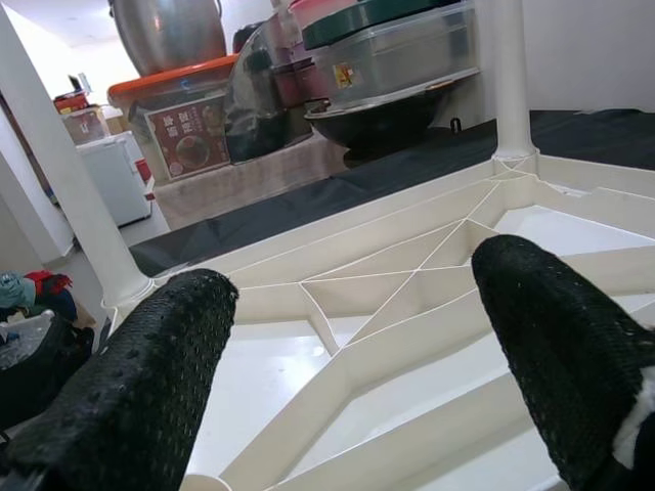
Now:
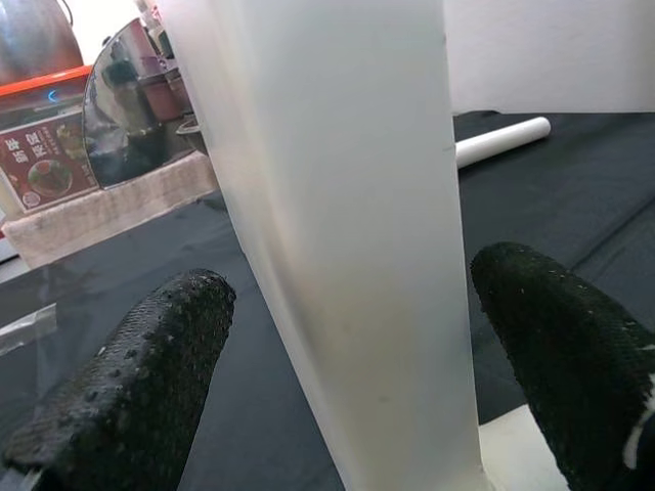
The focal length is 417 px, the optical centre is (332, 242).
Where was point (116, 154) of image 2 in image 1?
[247, 134]
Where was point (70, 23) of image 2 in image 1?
[219, 17]
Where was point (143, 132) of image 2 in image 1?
[270, 116]
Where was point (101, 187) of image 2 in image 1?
[232, 163]
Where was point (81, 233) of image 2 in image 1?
[211, 202]
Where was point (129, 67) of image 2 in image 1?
[266, 56]
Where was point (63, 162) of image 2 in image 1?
[204, 138]
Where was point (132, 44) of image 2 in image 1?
[270, 36]
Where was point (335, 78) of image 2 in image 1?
out of view
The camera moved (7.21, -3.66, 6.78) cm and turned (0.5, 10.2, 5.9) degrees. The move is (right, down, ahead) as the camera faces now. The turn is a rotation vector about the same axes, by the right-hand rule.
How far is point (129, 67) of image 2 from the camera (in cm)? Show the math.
Same point in image 1: (266, 56)
Lens distortion: small
Without the rotation = (266, 56) rotated by (-0.5, -10.2, -5.9) degrees = (167, 63)
Parallax in x = 167 - 129 = 38 px
Pixels from centre = 167 - 332 = -165 px
Depth = (focal length * move right - pixels from centre * move ahead) / parallax = (417 * 7.21 - (-165) * 6.78) / 38 = (3006.57 - (-1118.7)) / 38 = 4125.27 / 38 = 108.6 cm
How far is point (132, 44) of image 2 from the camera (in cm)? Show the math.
Same point in image 1: (270, 36)
Lens distortion: small
Without the rotation = (270, 36) rotated by (-0.5, -10.2, -5.9) degrees = (170, 42)
Parallax in x = 170 - 132 = 38 px
Pixels from centre = 170 - 332 = -162 px
Depth = (focal length * move right - pixels from centre * move ahead) / parallax = (417 * 7.21 - (-162) * 6.78) / 38 = (3006.57 - (-1098.36)) / 38 = 4104.93 / 38 = 108.0 cm
